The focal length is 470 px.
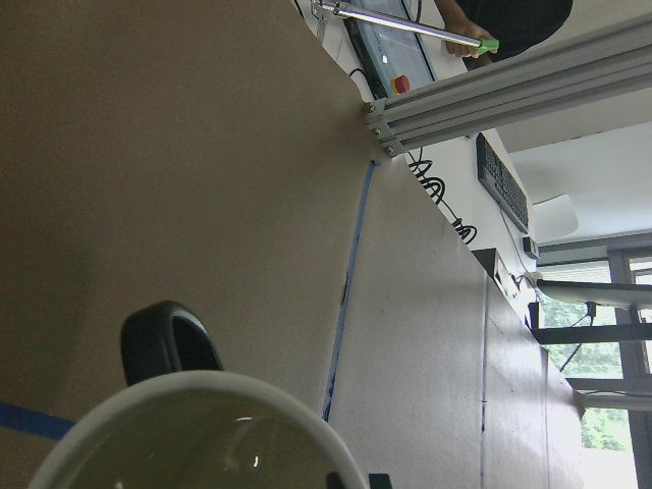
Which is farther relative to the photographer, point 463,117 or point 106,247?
point 463,117

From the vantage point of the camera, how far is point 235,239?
325 mm

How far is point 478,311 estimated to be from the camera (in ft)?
1.854

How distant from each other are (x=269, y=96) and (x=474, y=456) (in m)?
0.412

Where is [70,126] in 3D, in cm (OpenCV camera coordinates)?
(-14.0, -6.6, 25.9)

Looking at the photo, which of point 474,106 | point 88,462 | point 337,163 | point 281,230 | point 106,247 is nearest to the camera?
point 88,462

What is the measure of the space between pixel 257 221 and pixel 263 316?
68 millimetres

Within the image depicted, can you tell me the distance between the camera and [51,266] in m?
0.240

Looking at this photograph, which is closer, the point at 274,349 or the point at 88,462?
the point at 88,462

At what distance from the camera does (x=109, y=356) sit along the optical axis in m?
0.252

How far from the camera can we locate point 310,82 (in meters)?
0.412

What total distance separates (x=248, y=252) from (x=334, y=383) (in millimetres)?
125

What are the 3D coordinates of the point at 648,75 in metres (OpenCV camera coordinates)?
(0.270, -0.144, 0.395)

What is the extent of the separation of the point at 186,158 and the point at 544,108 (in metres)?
0.332

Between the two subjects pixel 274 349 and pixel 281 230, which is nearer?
pixel 274 349

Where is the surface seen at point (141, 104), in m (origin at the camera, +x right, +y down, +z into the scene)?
(-0.114, -0.088, 0.292)

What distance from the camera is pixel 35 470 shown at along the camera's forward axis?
219mm

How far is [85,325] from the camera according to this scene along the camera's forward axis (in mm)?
246

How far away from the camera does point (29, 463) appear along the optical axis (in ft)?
0.715

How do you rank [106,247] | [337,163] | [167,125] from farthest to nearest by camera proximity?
[337,163] → [167,125] → [106,247]

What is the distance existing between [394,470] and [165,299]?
0.249 m

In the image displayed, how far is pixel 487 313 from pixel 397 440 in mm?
240

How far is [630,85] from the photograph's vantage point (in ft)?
1.328
